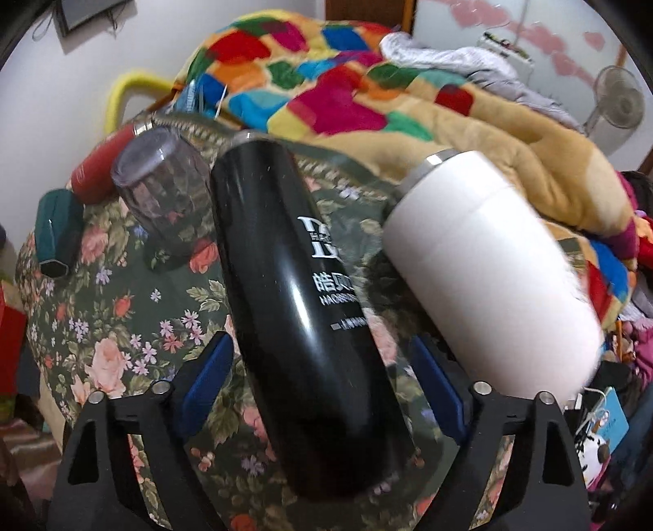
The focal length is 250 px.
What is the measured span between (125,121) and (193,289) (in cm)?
127.7

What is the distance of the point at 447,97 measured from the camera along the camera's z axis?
15.09 inches

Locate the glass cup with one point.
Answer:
[163, 196]

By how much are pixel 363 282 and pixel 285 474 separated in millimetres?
120

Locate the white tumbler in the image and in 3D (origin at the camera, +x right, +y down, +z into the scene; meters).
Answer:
(490, 286), at (0.069, 0.007, 0.084)

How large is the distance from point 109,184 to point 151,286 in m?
0.160

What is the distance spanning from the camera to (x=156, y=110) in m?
0.503

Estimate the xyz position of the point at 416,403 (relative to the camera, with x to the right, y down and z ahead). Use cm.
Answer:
(5.9, 8.0, 12.8)

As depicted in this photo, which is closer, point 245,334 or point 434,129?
point 245,334

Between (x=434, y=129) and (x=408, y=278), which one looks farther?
(x=434, y=129)

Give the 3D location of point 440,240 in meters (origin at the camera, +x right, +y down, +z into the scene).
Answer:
(0.051, -0.012, 0.097)

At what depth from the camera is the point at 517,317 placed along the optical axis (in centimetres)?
7.6

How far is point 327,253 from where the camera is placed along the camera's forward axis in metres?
0.113

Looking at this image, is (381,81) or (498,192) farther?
(381,81)

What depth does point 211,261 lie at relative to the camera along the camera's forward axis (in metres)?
0.172

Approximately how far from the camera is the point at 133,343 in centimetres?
15.0

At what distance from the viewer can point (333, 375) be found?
0.086 meters

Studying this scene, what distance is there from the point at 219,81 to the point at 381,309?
551mm

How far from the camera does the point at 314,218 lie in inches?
4.77
